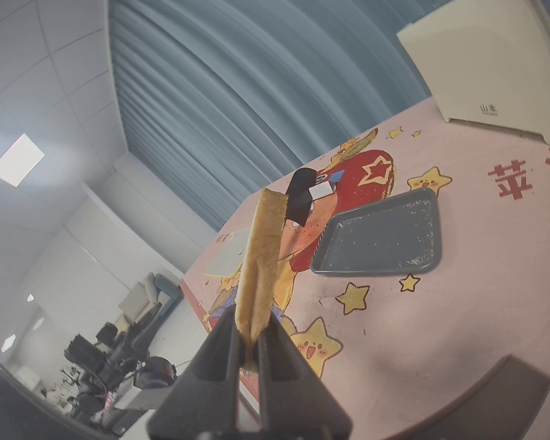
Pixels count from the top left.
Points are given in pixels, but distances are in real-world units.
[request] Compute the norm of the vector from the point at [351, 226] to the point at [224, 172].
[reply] Just about 6ft.
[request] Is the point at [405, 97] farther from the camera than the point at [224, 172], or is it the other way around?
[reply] That would be the point at [224, 172].
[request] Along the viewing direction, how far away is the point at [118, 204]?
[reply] Approximately 10ft.
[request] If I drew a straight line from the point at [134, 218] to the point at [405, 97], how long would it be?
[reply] I get 14ft.
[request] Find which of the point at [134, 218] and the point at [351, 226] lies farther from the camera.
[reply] The point at [134, 218], it's more distant.
